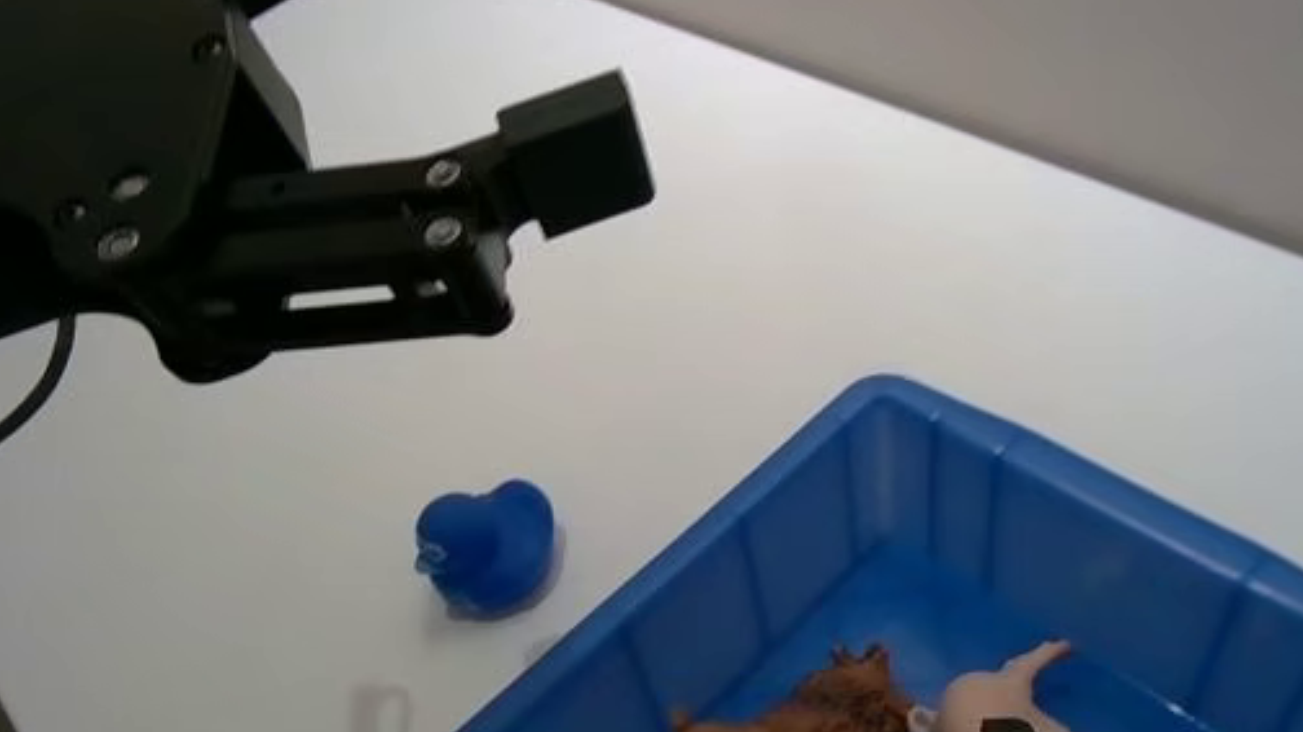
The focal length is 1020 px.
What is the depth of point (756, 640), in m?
0.33
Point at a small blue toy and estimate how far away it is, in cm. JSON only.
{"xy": [487, 547], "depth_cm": 35.1}
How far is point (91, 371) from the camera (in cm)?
49.9
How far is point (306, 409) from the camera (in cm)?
45.8
